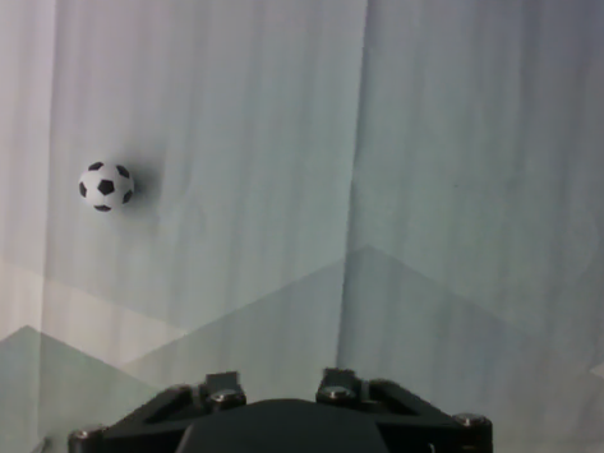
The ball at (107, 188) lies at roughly thirty-eight centimetres from the camera.
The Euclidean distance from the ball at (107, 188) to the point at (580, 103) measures thirty-five centimetres.
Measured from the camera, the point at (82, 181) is thirty-eight centimetres away.
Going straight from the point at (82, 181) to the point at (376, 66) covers twenty-two centimetres.
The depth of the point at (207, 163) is forty-two centimetres.
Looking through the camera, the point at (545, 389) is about forty-five centimetres away.
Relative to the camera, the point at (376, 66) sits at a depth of forty-two centimetres.
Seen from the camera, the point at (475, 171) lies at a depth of forty-three centimetres.
